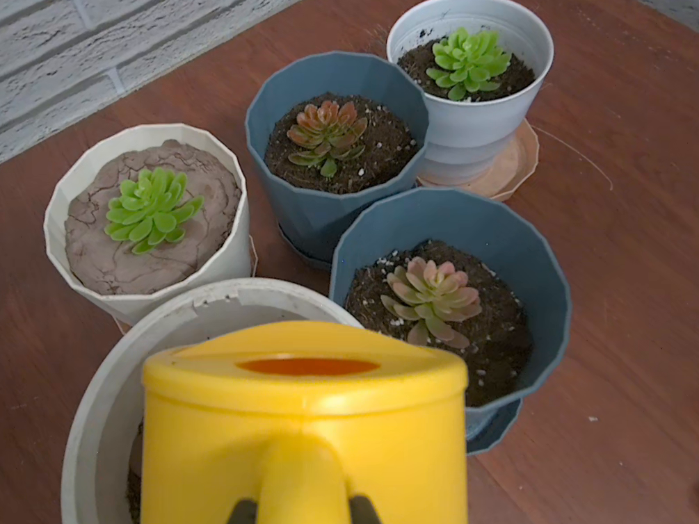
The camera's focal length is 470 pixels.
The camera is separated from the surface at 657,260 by forty-three centimetres.
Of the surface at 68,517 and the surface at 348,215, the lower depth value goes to the surface at 68,517.
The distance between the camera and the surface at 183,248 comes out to thirty-one centimetres.
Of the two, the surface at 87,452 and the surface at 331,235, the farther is the surface at 331,235.
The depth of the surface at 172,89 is fifty-three centimetres.
